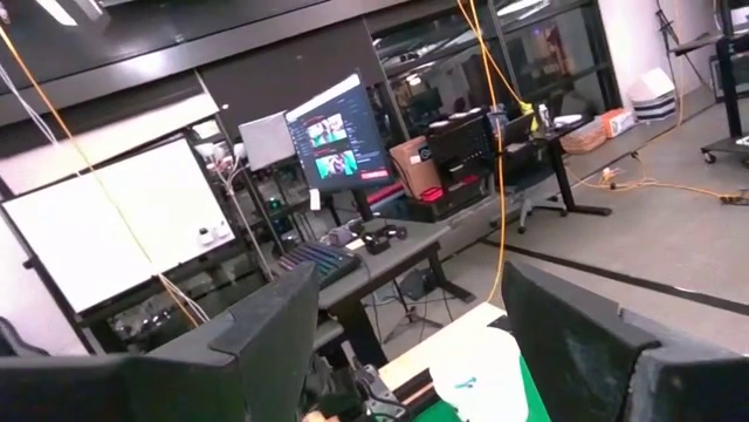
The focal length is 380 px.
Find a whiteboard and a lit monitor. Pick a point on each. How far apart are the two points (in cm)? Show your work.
Whiteboard: at (111, 217), depth ≈ 280.1 cm
Lit monitor: at (334, 134), depth ≈ 122.6 cm
Gap across the image ≈ 188.0 cm
Depth gap = 280.1 − 122.6 = 157.5 cm
Distance = √(gap across the image² + depth gap²) = √(188.0² + 157.5²) = 245.3 cm
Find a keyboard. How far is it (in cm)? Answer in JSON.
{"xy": [327, 257], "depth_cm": 122.5}
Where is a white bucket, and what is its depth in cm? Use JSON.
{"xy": [475, 375], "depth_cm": 58.9}
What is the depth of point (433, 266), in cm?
296.4
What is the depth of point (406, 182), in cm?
265.6
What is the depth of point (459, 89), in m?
4.17
